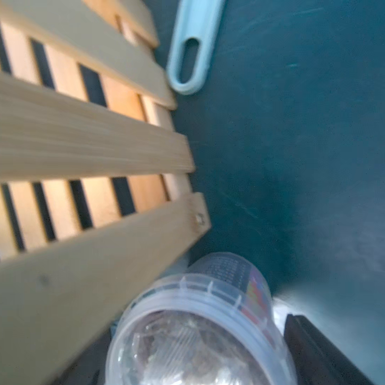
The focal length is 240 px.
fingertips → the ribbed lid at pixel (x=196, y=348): 14 millimetres
